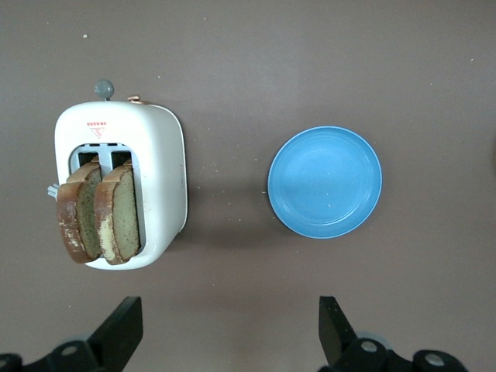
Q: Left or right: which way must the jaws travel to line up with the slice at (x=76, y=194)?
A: Left.
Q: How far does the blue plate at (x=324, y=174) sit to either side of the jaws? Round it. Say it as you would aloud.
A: Fourteen centimetres right.
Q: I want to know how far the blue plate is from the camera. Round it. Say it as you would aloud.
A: Fifty-three centimetres.
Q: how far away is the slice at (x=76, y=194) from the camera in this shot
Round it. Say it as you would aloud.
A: Thirty-two centimetres.
